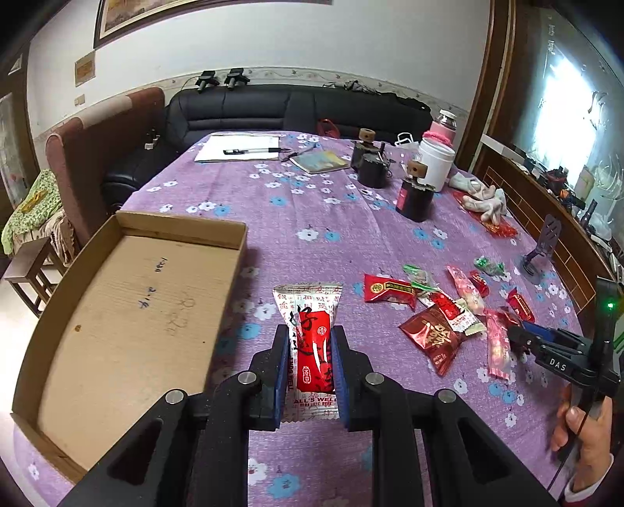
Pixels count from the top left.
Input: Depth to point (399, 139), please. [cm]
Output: 126.0 cm
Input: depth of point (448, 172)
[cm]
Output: 43.2 cm
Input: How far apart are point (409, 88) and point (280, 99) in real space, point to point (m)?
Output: 0.919 m
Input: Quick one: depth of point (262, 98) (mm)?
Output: 1132 mm
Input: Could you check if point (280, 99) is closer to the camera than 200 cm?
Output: Yes
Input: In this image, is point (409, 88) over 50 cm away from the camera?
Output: Yes
